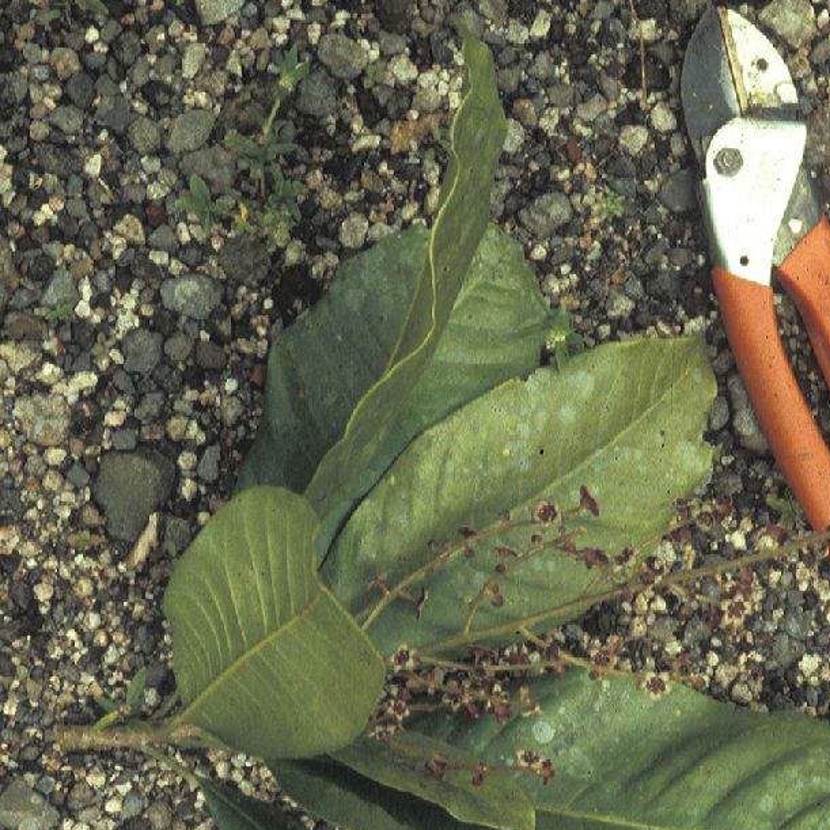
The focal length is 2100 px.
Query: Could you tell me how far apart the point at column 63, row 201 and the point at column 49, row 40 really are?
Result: 60 mm
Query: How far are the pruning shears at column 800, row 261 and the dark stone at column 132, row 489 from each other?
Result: 260 mm
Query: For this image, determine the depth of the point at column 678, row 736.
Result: 737 mm
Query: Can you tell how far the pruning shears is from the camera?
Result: 769 mm
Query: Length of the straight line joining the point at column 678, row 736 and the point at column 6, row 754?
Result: 249 mm
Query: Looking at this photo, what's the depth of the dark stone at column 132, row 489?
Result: 779 mm
